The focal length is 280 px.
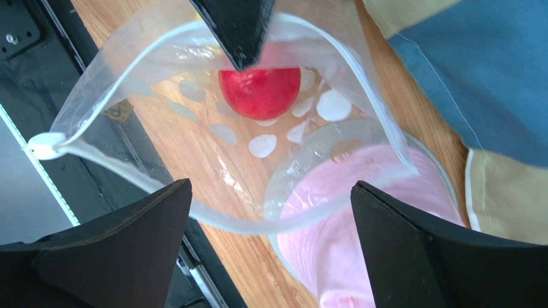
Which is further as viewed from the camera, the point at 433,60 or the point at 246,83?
the point at 433,60

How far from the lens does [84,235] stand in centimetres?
7.5

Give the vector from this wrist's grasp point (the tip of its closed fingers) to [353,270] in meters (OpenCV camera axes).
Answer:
(0.074, 0.088, 0.095)

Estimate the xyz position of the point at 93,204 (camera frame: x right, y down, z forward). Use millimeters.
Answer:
(-251, 73, 389)

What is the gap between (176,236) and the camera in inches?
5.02

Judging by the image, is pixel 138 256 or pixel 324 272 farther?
pixel 324 272

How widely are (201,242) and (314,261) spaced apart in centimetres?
18.3

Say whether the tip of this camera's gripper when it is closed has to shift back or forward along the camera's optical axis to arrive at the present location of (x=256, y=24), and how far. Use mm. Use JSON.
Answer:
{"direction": "back", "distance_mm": 28}

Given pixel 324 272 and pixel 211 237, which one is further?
pixel 211 237

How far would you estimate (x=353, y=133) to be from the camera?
332mm

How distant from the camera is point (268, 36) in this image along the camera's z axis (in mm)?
130

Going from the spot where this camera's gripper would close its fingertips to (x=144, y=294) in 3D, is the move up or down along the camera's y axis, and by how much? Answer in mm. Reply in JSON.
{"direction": "down", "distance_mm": 33}

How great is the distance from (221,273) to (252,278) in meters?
0.05

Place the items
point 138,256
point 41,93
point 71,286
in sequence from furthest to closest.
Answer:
1. point 41,93
2. point 138,256
3. point 71,286

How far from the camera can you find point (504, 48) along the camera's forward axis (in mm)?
209

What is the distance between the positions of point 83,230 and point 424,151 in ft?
1.19

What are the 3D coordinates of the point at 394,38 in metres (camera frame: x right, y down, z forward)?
(0.124, -0.115, 0.275)

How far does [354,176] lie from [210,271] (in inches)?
10.55

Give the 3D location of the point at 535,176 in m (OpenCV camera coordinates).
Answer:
(0.240, 0.021, 0.248)

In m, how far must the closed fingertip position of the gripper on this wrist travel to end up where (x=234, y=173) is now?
0.23

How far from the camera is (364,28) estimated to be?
0.33m

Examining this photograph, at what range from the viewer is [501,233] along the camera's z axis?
332 millimetres

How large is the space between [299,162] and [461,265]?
28.4cm

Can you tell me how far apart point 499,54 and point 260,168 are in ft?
0.87

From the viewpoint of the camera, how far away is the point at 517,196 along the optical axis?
0.28m

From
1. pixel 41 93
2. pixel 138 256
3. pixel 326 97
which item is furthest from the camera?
pixel 41 93

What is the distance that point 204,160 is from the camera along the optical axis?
372 mm
